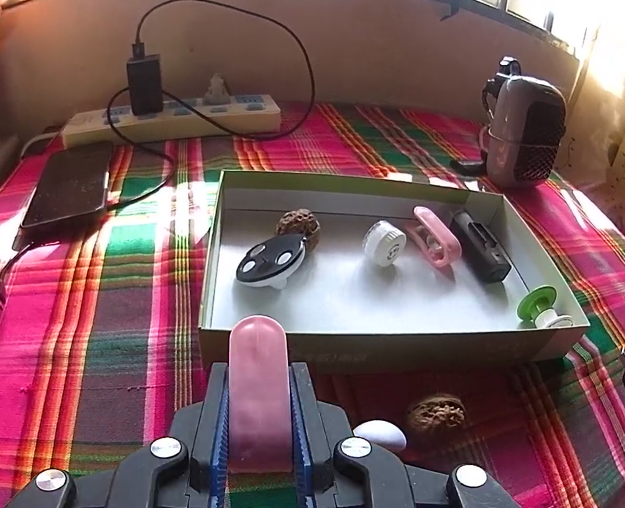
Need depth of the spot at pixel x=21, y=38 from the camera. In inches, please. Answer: Its depth is about 13.2in.
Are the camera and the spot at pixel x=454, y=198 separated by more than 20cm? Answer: yes
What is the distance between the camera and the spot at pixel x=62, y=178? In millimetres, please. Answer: Close to 289mm.
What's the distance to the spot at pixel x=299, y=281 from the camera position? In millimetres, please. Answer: About 238mm.
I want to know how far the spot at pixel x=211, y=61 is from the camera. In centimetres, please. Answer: 45.8cm or so.
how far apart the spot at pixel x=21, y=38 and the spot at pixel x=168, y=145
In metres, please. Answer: That's roughly 0.293m.
